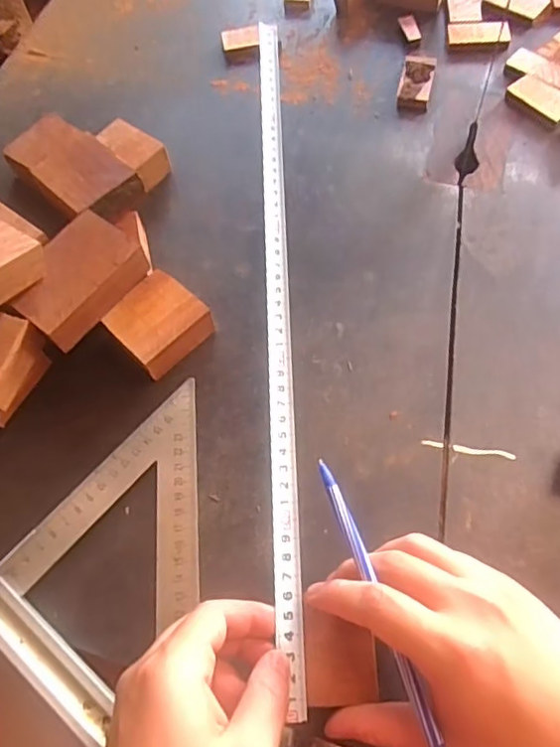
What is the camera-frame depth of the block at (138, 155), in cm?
49.4
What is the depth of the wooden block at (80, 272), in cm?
40.9
